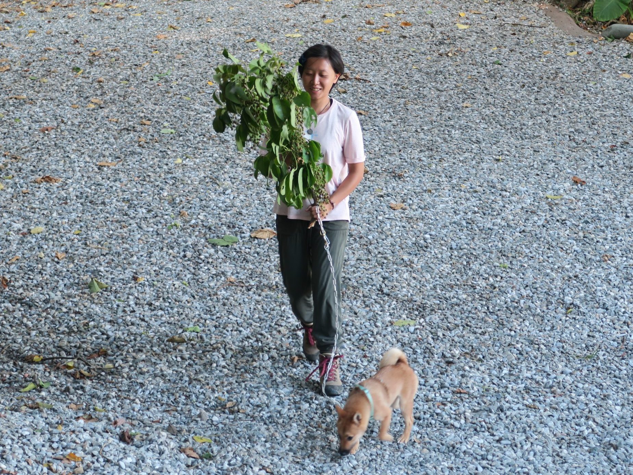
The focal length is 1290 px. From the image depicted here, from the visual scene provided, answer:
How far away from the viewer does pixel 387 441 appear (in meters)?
6.80

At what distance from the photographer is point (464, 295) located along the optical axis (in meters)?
9.73

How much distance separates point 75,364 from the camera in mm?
7926

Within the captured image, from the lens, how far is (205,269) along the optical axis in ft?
33.4

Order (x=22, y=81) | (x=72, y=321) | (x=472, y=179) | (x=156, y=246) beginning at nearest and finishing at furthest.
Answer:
1. (x=72, y=321)
2. (x=156, y=246)
3. (x=472, y=179)
4. (x=22, y=81)

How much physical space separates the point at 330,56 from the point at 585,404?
8.56 feet

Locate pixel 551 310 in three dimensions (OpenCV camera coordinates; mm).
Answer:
(1715, 536, 9391)

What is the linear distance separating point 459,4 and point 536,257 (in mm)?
12287

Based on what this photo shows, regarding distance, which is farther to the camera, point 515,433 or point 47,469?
point 515,433

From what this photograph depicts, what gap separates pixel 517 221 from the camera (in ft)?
38.5

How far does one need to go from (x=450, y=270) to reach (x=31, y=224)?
370 cm

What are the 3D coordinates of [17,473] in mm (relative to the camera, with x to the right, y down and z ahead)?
(-1326, 1049, 5715)

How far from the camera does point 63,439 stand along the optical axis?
20.8 ft

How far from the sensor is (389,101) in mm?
16172

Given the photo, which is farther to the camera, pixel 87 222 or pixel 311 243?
pixel 87 222

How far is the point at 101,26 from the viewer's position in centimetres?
2008

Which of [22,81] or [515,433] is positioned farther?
[22,81]

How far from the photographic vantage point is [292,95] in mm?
6402

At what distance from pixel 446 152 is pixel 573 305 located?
486 cm

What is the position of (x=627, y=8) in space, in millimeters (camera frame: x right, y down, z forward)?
(5007, -3693, 20719)

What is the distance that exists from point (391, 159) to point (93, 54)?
5.87m

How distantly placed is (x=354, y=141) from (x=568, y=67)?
39.1ft

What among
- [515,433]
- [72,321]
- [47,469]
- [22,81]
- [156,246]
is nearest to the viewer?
[47,469]
